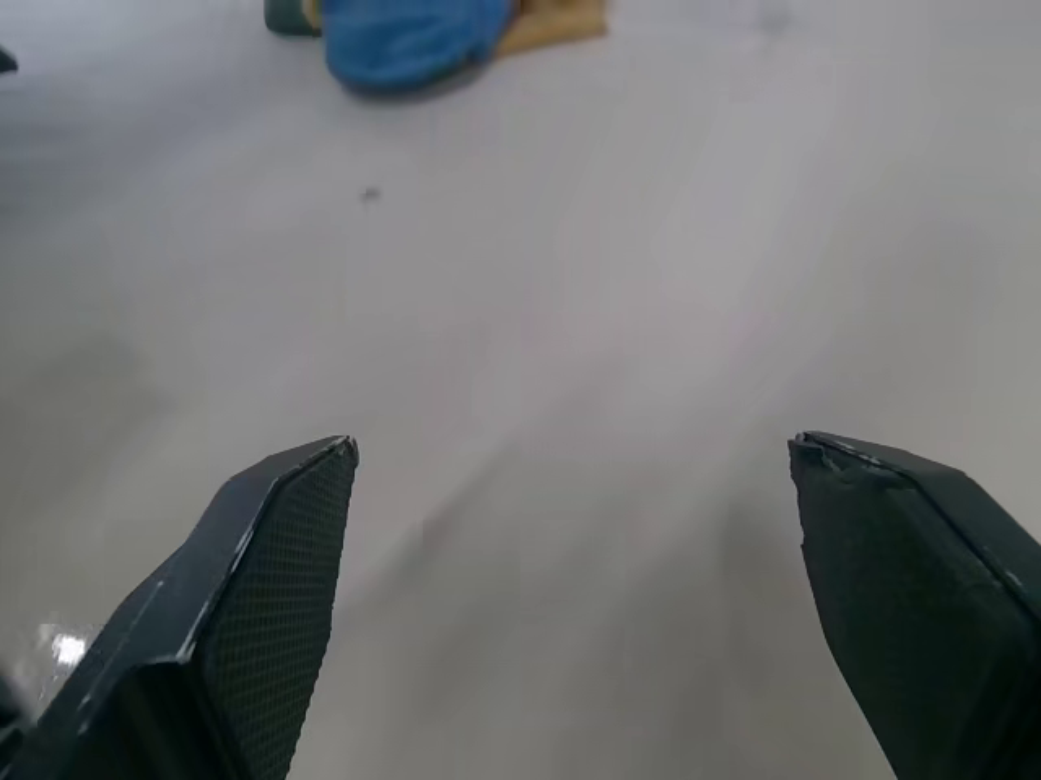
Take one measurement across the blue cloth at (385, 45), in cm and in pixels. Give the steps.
Actual size ≈ 8.8 cm
Edges: (326, 45), (493, 45)
Apparent size = 493 − 326 = 167 px
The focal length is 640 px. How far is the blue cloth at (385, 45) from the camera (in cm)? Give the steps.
Distance from the camera = focal length × actual size ÷ apparent size = 640 × 8.8 ÷ 167 = 33.7 cm
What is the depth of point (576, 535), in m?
0.146
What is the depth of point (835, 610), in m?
0.082
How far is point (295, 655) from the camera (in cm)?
7.3
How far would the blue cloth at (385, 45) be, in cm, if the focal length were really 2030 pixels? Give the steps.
Distance from the camera = focal length × actual size ÷ apparent size = 2030 × 8.8 ÷ 167 = 107.0 cm
